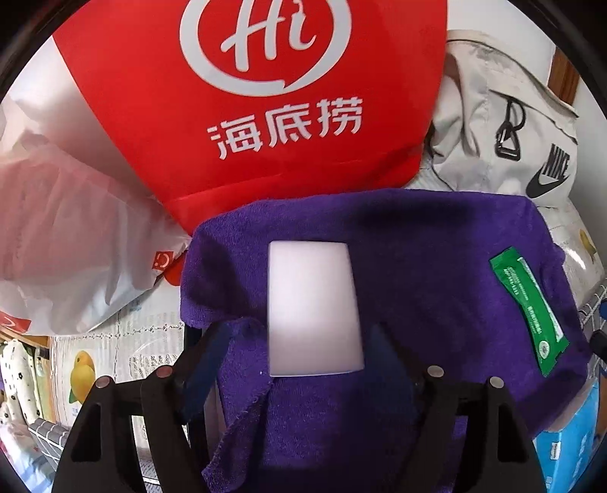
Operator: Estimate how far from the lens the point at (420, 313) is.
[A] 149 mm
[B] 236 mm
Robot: [A]
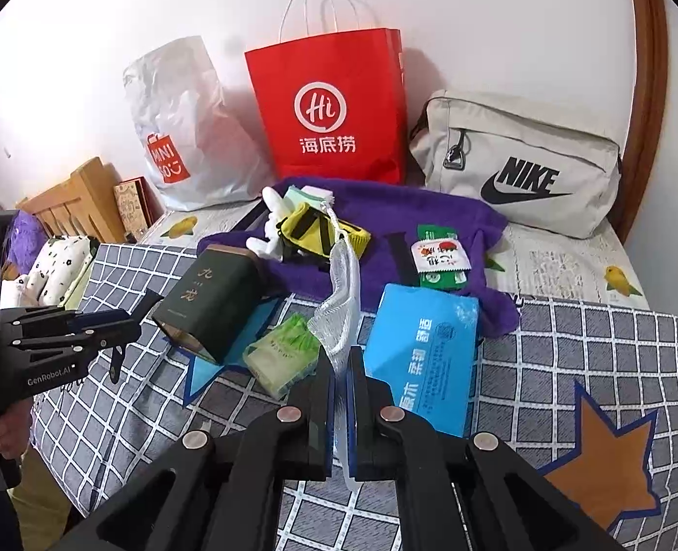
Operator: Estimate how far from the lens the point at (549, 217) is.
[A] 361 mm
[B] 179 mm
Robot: [A]
